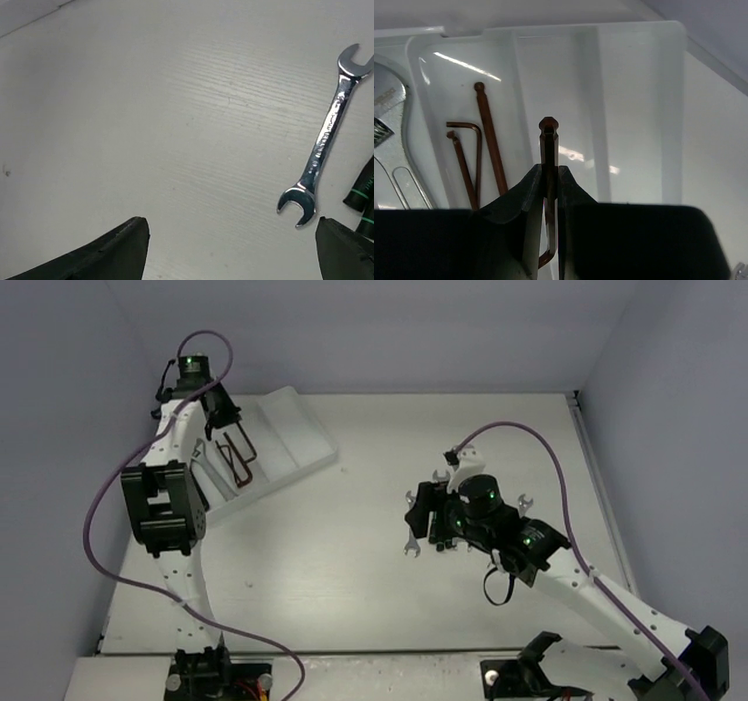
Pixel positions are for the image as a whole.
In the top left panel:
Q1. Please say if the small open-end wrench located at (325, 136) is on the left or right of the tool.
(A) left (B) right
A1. B

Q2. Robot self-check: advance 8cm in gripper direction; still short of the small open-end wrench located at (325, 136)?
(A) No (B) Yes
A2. B

